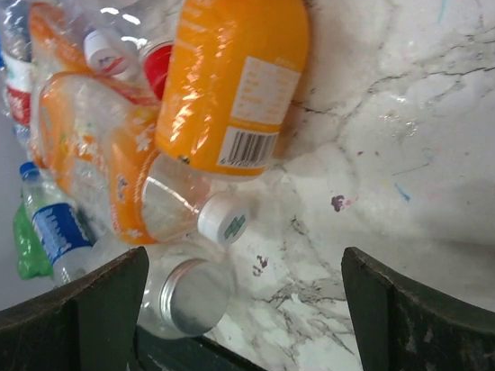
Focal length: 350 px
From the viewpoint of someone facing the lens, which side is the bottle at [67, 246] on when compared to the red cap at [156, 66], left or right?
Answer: right
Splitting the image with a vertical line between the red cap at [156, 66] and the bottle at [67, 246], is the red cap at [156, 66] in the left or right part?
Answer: right
